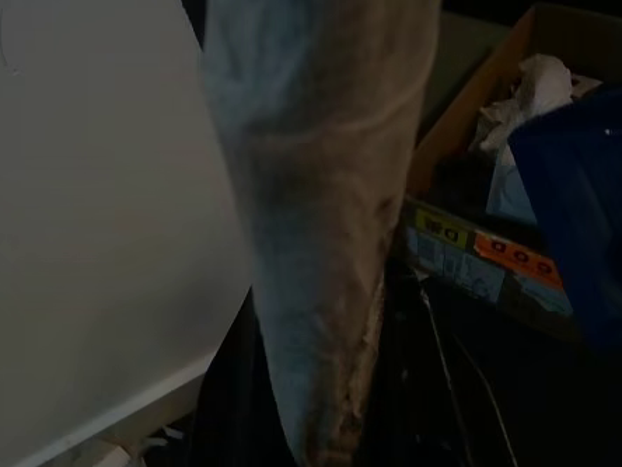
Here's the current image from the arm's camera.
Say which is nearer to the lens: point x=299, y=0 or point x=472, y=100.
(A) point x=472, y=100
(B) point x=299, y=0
B
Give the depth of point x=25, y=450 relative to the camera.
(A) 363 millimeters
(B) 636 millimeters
B
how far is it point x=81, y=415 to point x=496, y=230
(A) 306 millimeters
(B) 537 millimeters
B
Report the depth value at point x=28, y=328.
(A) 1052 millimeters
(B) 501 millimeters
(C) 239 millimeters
B
